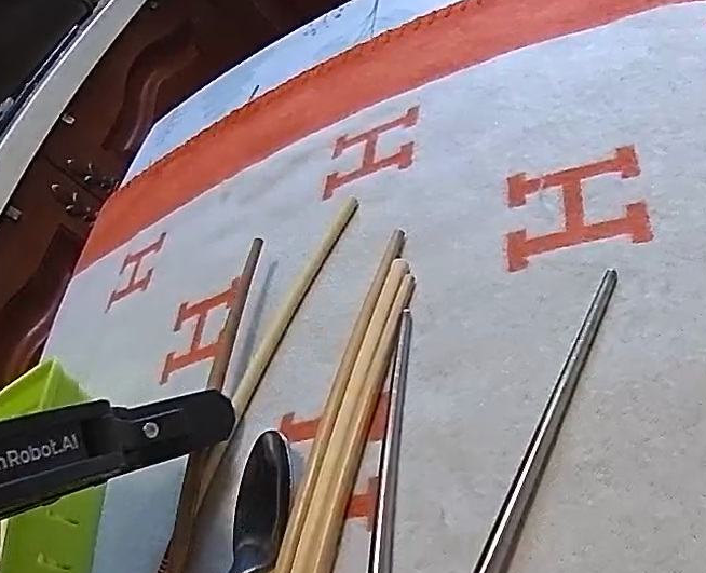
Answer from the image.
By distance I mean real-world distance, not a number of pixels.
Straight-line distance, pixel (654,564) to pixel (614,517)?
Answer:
around 1.6 cm
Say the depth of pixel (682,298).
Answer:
around 16.1 cm
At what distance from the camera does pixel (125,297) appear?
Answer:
around 38.5 cm
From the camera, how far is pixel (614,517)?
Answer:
around 13.8 cm
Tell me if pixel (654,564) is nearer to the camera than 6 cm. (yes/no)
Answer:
no
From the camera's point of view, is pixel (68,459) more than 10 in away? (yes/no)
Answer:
no
